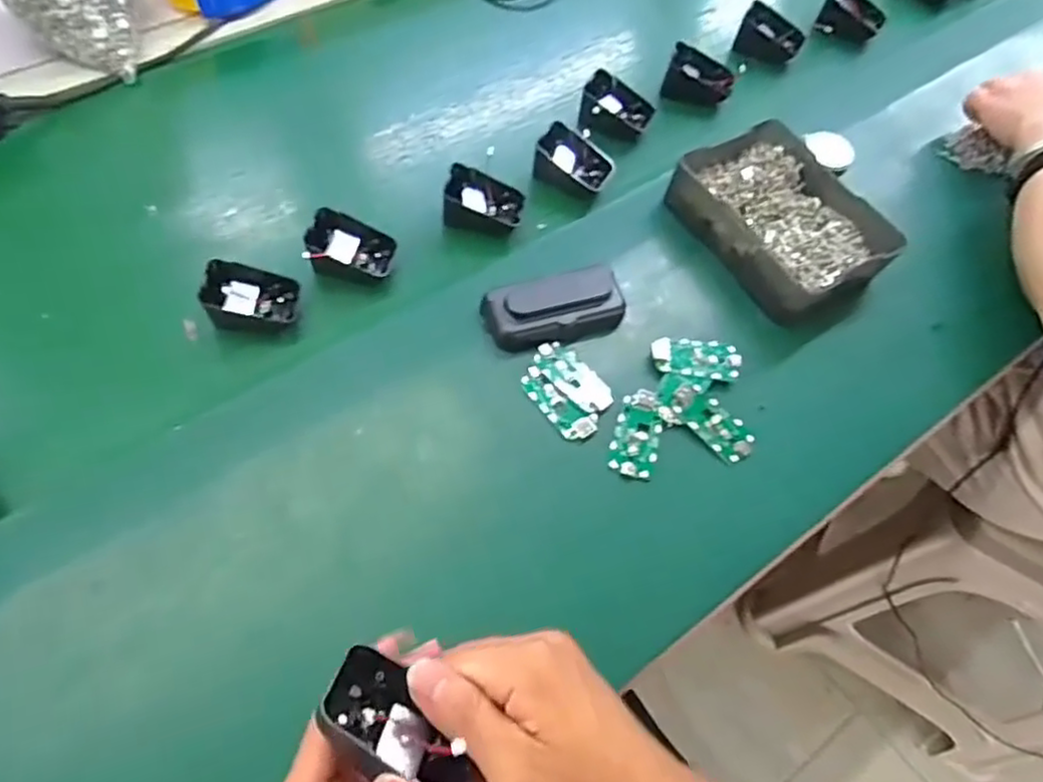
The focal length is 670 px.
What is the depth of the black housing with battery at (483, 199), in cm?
56.2
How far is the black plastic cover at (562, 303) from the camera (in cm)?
50.6
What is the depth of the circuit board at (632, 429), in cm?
46.7
